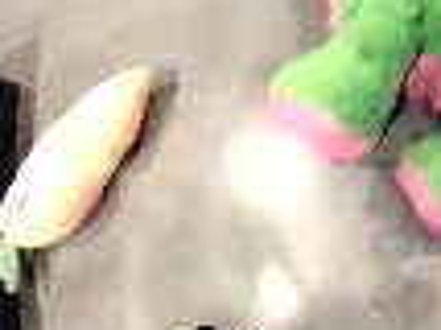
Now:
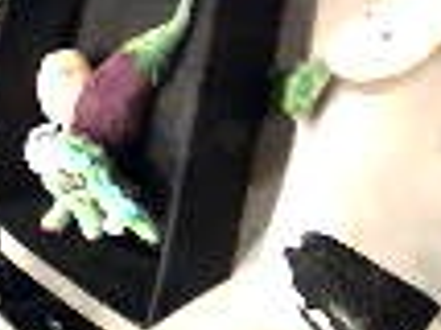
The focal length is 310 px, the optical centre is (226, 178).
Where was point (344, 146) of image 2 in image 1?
[70, 306]
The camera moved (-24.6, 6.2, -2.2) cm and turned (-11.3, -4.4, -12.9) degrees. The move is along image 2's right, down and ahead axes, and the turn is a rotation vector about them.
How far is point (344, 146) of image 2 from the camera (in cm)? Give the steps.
Match in image 1: (70, 306)
Lens distortion: too large to triangulate
Depth ≈ 28.9 cm
